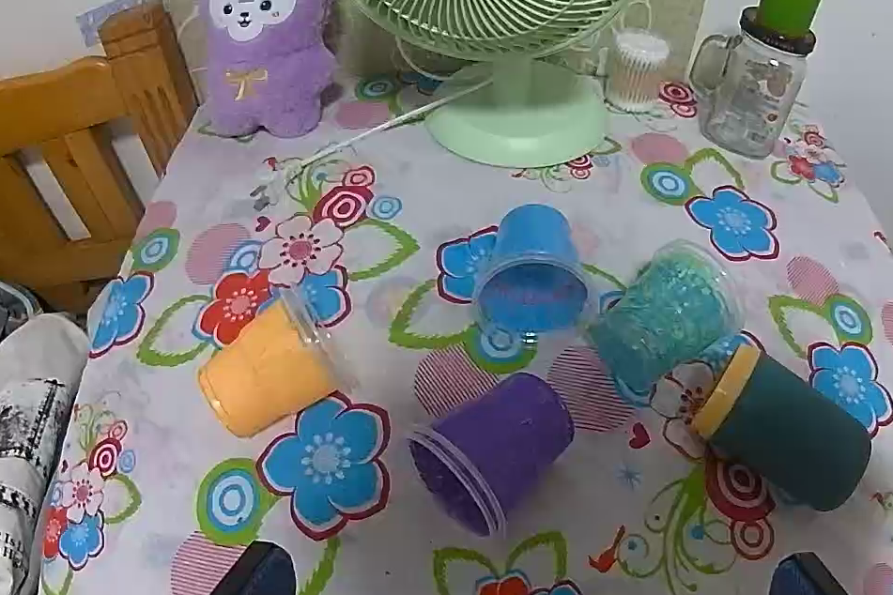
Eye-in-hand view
Q1. Is the teal glitter cup at 665,320 too wide for gripper fingers that max out at 12 centimetres? Yes or no?
A1. No.

Q2. Is the purple cup at 491,451 at a smaller or larger distance from the camera than the cotton swab box at 637,71? Say closer or farther.
A2. closer

Q3. Toward the orange cup at 266,372: must the cotton swab box at 637,71 shift left or right in the frame?
A3. left

Q4. Depth from the camera, the teal glitter cup at 665,320 as reference: is the cotton swab box at 637,71 farther or closer?
A4. farther

Q5. Which side of the image would the purple cup at 491,451 move toward on its way to the green cup at 791,5, the left or the right?
A5. right

Q6. Considering only the image's vertical axis, to reach the cotton swab box at 637,71, which way does the teal glitter cup at 665,320 need to move?
A6. up

Q7. The orange cup at 266,372 doesn't move. Which way, right or left, does the teal glitter cup at 665,320 need to travel in the image to reach it?
A7. left

